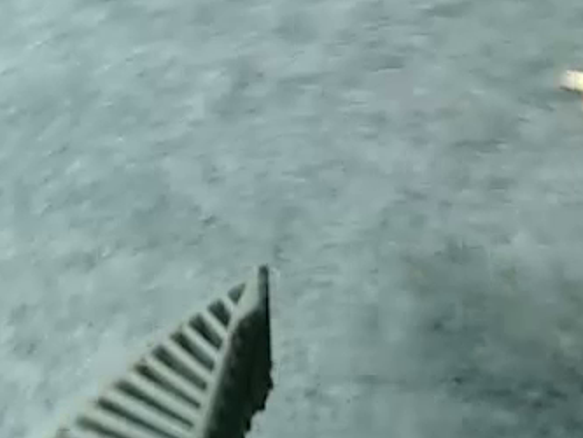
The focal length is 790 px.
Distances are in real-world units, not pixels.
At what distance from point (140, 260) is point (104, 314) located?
1.4cm

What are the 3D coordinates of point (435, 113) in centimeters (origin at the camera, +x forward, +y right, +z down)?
(18.8, 3.5, -2.5)

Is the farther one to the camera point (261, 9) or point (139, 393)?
point (261, 9)

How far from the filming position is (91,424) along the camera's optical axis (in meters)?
0.096

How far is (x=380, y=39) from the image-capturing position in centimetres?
19.6

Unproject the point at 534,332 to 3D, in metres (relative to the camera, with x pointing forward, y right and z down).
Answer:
(0.170, 0.052, 0.024)

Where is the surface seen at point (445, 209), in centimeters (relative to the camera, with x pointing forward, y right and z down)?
(18.1, 3.5, -0.2)

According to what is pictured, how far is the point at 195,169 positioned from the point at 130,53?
38 mm

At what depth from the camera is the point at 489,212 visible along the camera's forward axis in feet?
0.587

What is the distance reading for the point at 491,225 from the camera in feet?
0.585

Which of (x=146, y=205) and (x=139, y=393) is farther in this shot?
(x=146, y=205)

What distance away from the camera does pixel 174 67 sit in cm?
20.3

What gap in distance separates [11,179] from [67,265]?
27mm

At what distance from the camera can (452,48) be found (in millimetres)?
192

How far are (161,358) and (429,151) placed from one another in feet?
0.325

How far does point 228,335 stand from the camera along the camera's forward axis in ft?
0.361

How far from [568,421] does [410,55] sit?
0.091 m

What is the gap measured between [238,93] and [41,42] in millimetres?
56

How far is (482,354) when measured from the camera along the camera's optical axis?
0.560 ft

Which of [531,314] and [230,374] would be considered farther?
[531,314]

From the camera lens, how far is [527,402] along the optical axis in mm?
167
